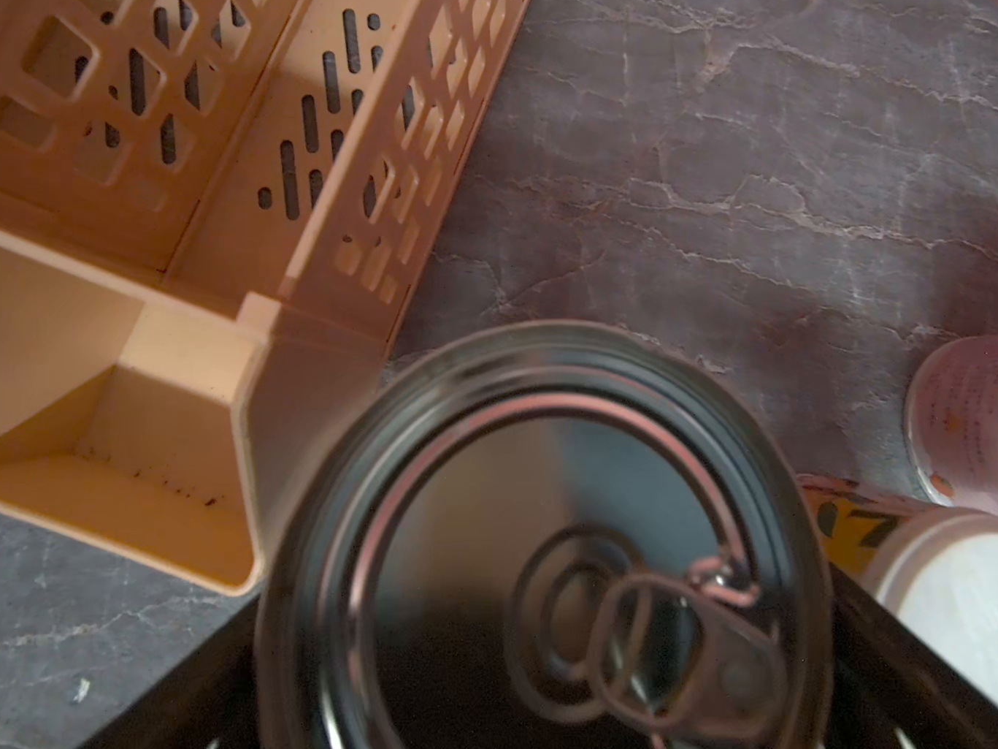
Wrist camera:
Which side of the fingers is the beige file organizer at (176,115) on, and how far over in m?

left 0.121 meters

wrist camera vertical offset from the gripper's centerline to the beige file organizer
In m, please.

up 0.069 meters

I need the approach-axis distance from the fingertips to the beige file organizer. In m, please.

~0.102 meters

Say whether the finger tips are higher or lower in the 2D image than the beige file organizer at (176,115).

lower

